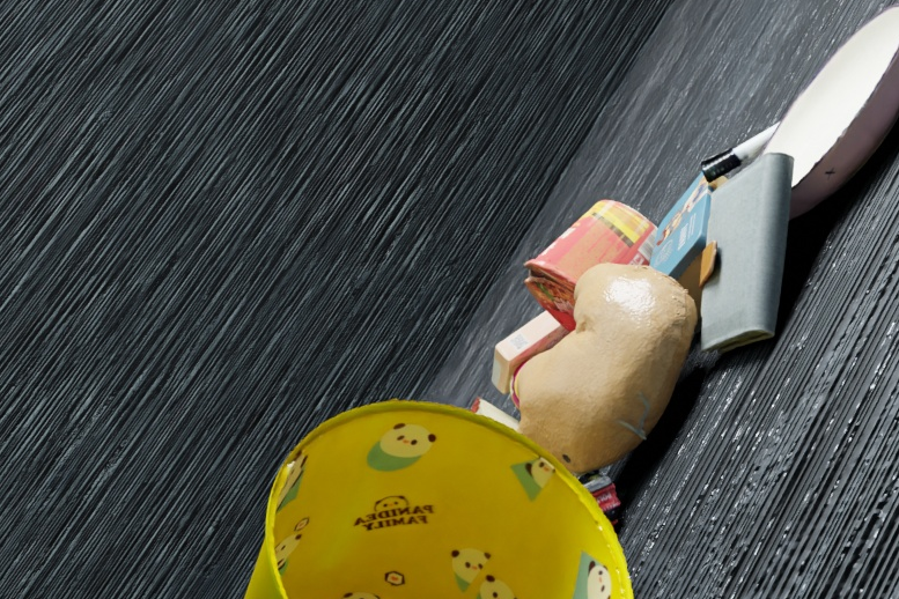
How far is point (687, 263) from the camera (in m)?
0.90
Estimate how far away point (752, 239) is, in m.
0.75
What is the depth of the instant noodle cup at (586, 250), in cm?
108.6
